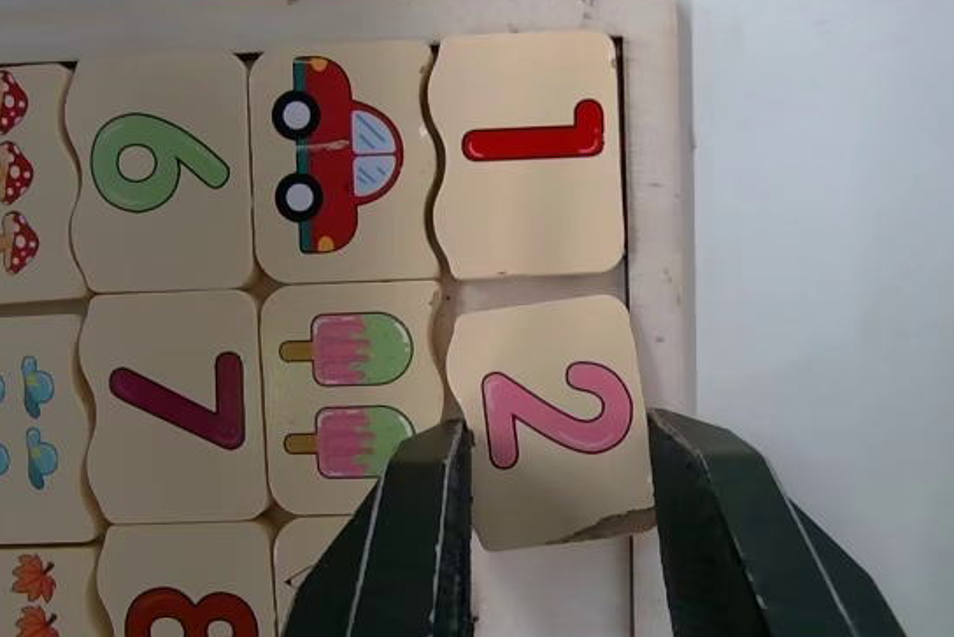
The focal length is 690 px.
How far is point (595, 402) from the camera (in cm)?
9.6
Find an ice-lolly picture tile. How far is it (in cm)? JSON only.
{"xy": [521, 104], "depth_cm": 10.1}
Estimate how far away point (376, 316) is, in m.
0.10
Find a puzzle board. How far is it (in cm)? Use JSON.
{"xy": [639, 16], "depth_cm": 10.2}
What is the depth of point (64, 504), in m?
0.11
